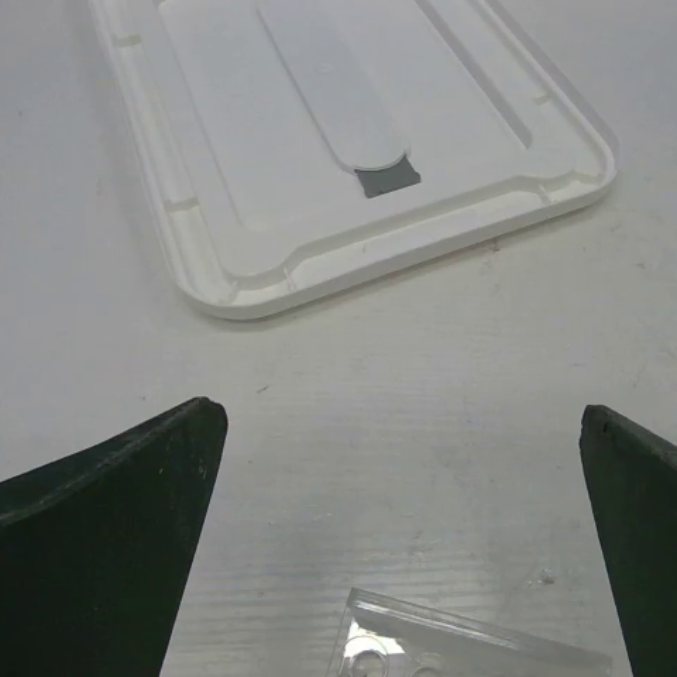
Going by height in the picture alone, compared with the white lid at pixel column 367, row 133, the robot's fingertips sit lower.
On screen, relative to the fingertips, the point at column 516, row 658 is lower.
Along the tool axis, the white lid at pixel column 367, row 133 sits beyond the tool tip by 20 cm.
